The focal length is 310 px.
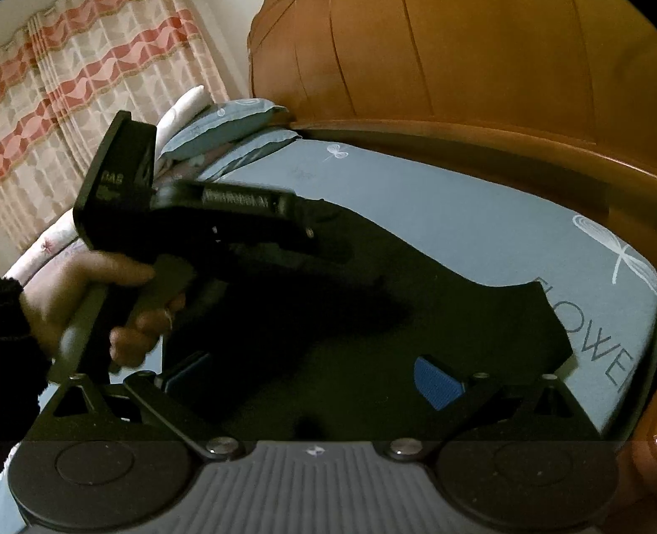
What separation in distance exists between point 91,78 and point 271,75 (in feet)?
6.13

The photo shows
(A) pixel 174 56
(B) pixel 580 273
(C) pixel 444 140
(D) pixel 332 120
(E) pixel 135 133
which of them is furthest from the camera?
(A) pixel 174 56

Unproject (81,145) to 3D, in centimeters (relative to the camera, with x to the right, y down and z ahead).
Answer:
(-195.5, -100.8, 176.0)

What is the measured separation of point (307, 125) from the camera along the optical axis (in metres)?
0.86

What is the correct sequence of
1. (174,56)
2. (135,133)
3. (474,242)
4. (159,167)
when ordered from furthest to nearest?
(174,56), (159,167), (474,242), (135,133)

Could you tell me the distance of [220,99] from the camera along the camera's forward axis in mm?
2036

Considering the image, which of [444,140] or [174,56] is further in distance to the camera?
[174,56]

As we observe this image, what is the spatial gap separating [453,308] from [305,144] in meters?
0.81

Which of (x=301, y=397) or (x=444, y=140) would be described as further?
(x=444, y=140)

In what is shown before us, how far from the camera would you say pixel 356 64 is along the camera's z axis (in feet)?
1.65

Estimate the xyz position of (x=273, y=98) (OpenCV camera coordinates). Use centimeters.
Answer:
(-21.8, -69.8, 113.3)

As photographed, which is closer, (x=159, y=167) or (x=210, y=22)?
(x=159, y=167)

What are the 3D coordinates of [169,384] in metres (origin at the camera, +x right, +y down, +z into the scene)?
(-0.052, 0.038, 0.087)

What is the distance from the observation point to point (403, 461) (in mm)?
51

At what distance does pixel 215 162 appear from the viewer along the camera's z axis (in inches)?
38.43

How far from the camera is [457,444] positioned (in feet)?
0.17

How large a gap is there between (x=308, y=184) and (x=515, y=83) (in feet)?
1.29

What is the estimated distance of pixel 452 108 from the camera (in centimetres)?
34.4

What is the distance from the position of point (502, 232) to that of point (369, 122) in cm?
37.3

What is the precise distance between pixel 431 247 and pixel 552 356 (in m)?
0.16

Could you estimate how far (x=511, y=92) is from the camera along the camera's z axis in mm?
249

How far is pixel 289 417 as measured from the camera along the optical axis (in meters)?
0.15

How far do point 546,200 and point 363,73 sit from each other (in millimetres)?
398
